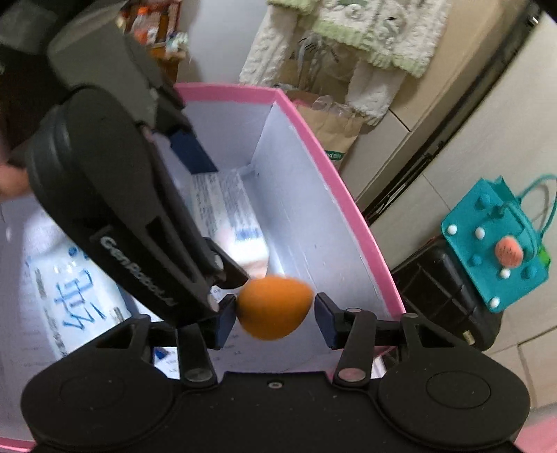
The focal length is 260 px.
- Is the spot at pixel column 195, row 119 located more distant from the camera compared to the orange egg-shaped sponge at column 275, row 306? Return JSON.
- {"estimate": true}
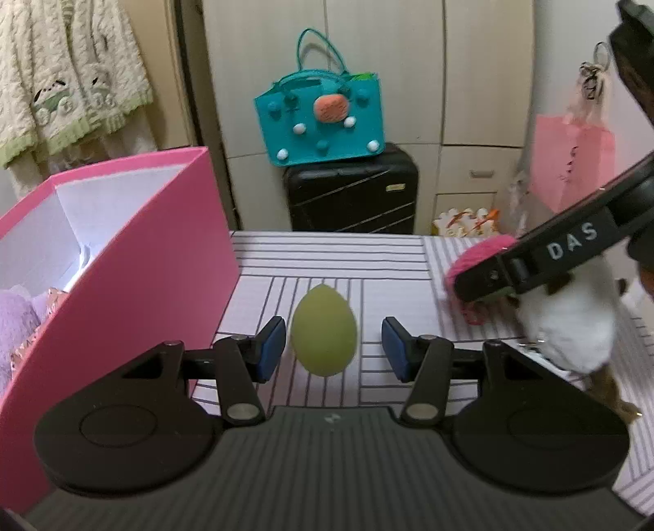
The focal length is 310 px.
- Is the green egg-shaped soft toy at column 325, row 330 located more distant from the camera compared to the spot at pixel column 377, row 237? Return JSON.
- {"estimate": false}
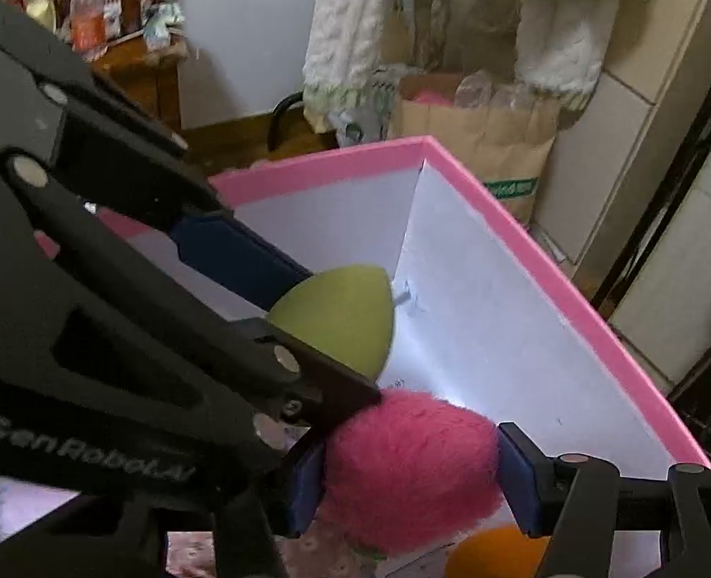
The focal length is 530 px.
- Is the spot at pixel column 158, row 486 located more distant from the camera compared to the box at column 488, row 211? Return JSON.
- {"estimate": false}
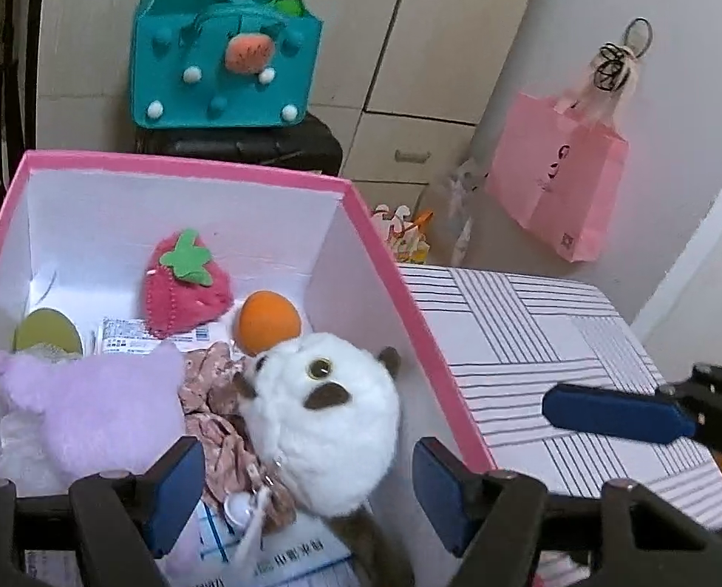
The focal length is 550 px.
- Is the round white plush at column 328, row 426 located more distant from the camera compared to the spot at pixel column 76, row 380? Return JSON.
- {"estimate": true}
